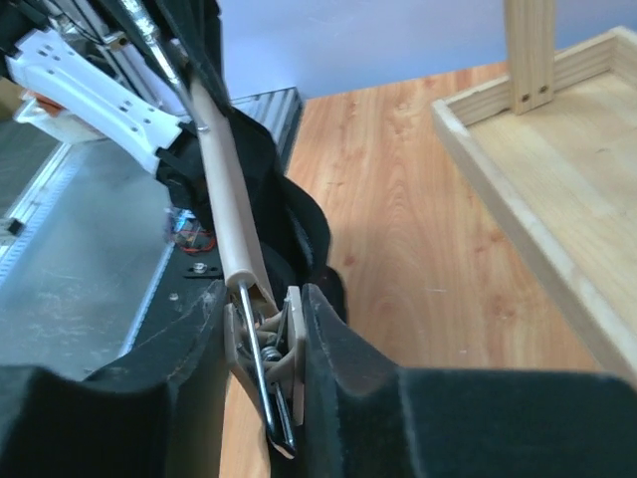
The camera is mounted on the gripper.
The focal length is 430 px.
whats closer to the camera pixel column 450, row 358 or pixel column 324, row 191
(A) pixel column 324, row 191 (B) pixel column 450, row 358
B
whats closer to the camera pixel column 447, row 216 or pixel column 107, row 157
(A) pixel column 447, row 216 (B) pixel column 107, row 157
A
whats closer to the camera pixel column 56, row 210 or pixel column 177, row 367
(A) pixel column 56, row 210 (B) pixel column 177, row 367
B
